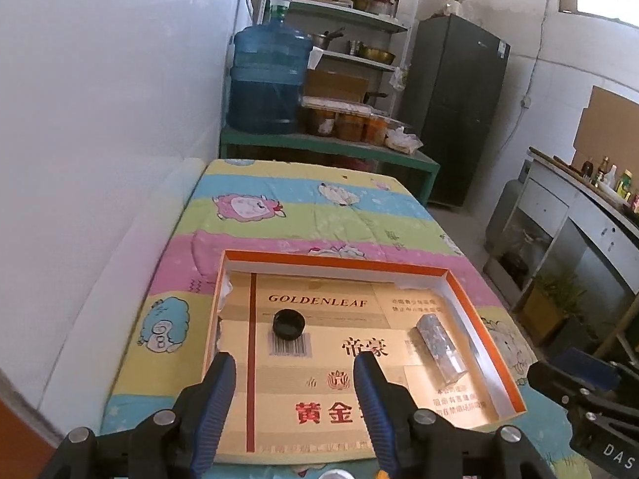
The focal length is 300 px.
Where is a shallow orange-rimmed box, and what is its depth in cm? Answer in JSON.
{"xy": [295, 408], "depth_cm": 23.3}
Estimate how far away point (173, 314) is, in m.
0.292
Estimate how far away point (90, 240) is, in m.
0.190
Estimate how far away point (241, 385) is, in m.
0.240
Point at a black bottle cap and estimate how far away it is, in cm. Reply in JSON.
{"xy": [288, 322], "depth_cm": 28.4}
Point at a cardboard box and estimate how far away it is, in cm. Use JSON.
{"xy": [320, 82], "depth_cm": 92.4}
